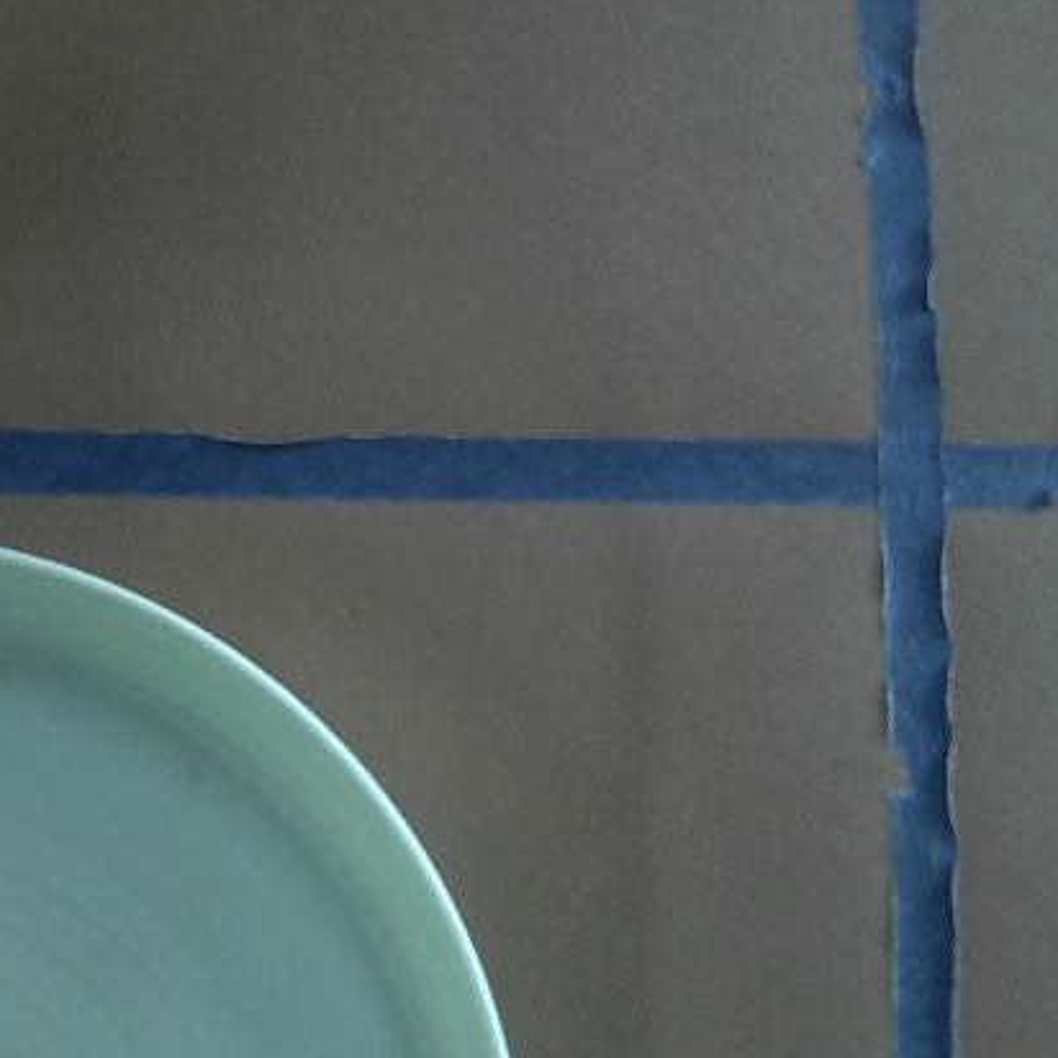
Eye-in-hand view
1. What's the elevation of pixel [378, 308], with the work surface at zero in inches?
Measured up from the work surface, pixel [378, 308] is at 0.0 inches.
